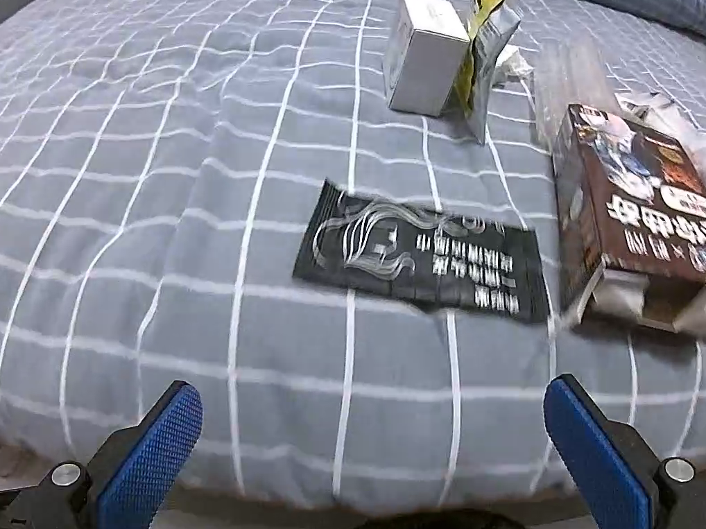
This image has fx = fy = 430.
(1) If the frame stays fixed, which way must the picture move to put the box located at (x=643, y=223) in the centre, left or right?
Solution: left
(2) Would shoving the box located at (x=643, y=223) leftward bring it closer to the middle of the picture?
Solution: yes
